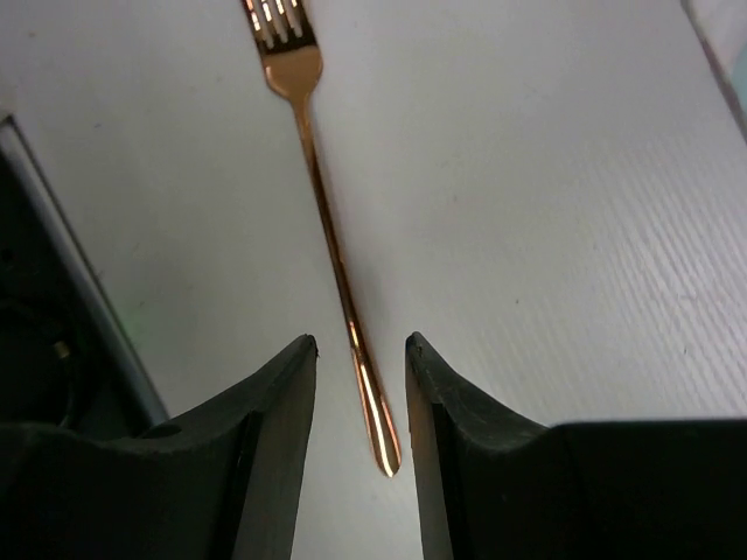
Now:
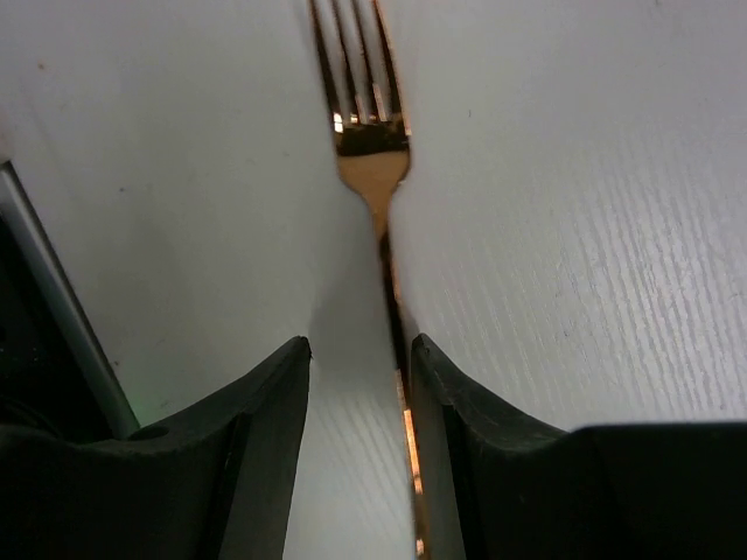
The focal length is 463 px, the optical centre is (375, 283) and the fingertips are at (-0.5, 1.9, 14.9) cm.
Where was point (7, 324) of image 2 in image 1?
[13, 245]
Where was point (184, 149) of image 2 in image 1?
[142, 86]
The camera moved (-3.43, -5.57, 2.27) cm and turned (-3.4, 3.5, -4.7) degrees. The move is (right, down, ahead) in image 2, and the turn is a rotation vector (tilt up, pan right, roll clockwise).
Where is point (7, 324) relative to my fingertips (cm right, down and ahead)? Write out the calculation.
In image 1: (13, 245)
Lens distortion: small
Corrected for the turn = (13, 245) rotated by (3.4, -3.5, 4.7) degrees = (-33, 182)
Parallax in y = 182 − 324 = -142 px
Pixels from centre = 182 − 283 = -101 px
Depth = (focal length × move down − pixels from centre × move ahead) ÷ parallax = (463 × (-5.57) − (-101) × 2.27) ÷ (-142) = (-2578.91 − (-229.27)) ÷ (-142) = -2349.64 ÷ (-142) = 16.5 cm
Right of the camera ≈ -13.3 cm
Down from the camera ≈ 1.5 cm
From the fingertips = (right, down, depth) − fingertips = (-13.3, 1.5, 16.5) − (-0.5, 1.9, 14.9) = (-12.8, -0.4, 1.6) cm
Would closing now pinch that exact spot? no
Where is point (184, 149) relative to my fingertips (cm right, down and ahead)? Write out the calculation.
In image 1: (142, 86)
Lens distortion: small
Corrected for the turn = (142, 86) rotated by (3.4, -3.5, 4.7) degrees = (117, 24)
Parallax in y = 24 − 149 = -125 px
Pixels from centre = 24 − 283 = -259 px
Depth = (focal length × move down − pixels from centre × move ahead) ÷ parallax = (463 × (-5.57) − (-259) × 2.27) ÷ (-125) = (-2578.91 − (-587.93)) ÷ (-125) = -1990.98 ÷ (-125) = 15.9 cm
Right of the camera = (x − centre x) × depth ÷ focal length = (184 − 375) × 15.9 ÷ 463 = -6.6 cm
Down from the camera = (y − centre y) × depth ÷ focal length = (149 − 283) × 15.9 ÷ 463 = -4.6 cm
From the fingertips = (right, down, depth) − fingertips = (-6.6, -4.6, 15.9) − (-0.5, 1.9, 14.9) = (-6.1, -6.5, 1.0) cm
Would closing now pinch that exact spot? no
